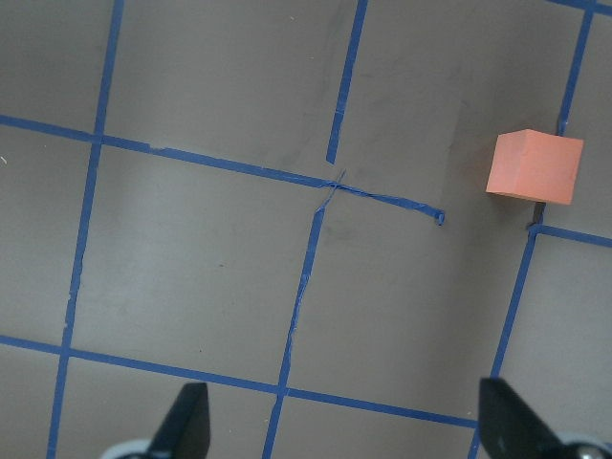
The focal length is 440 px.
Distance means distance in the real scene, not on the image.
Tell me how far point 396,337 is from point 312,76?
0.300 metres

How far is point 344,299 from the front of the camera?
49.4 centimetres

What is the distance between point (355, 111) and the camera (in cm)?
47.1

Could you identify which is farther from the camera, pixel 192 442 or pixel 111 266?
pixel 111 266

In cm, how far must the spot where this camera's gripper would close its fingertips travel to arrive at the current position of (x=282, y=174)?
33.9

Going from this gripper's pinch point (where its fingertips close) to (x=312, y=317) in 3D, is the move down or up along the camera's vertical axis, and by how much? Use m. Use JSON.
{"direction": "down", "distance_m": 0.039}

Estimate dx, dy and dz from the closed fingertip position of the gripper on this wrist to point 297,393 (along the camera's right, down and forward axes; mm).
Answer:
(-23, 126, 343)

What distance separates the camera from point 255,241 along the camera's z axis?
48.3 centimetres

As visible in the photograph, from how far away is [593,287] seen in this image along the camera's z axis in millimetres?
502

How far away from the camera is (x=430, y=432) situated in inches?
20.25

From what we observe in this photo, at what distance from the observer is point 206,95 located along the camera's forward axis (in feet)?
1.523

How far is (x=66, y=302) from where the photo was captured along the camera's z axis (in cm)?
48.3

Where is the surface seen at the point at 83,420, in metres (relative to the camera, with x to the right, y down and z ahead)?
(-0.252, 0.213, 0.498)

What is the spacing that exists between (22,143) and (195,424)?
45.2cm

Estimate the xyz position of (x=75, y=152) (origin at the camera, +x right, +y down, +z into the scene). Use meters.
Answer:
(-0.244, -0.083, 0.466)

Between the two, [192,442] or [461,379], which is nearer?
[192,442]

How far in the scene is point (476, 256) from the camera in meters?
0.494

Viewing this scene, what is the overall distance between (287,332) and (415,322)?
144 millimetres

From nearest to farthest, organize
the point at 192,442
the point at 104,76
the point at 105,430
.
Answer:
the point at 192,442
the point at 104,76
the point at 105,430

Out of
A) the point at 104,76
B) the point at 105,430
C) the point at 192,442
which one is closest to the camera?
the point at 192,442

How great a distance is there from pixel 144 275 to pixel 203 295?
0.217 feet

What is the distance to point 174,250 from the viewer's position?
0.481 meters

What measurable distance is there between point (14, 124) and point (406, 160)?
16.31 inches

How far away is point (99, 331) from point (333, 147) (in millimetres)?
325

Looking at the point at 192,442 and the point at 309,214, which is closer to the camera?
the point at 192,442

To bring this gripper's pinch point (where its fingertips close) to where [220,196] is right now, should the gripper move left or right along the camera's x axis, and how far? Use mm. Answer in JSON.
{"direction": "left", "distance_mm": 105}

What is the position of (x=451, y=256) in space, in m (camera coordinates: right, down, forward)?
(0.160, 0.028, 0.493)
